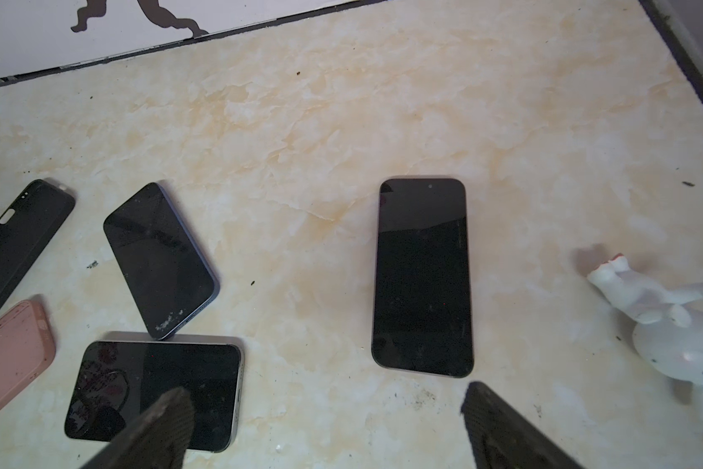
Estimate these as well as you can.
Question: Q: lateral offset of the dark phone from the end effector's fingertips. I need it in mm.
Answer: Right: 77 millimetres.

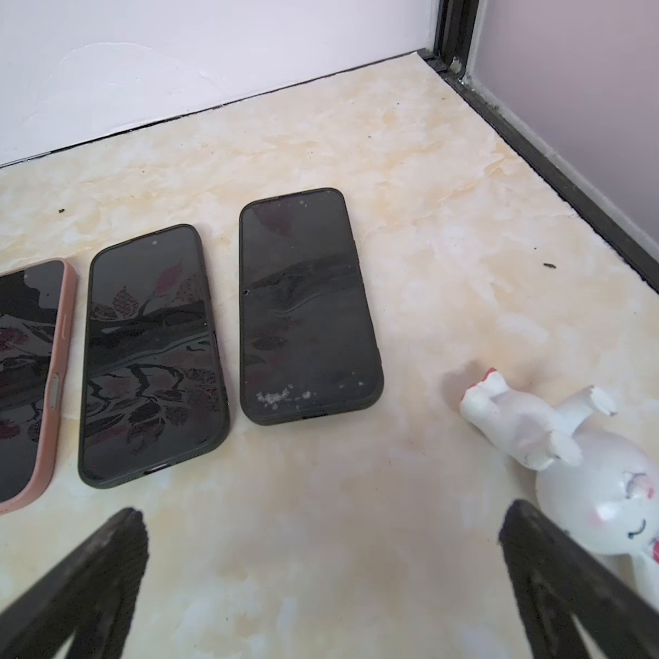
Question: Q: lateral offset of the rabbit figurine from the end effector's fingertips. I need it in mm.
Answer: Right: 99 millimetres.

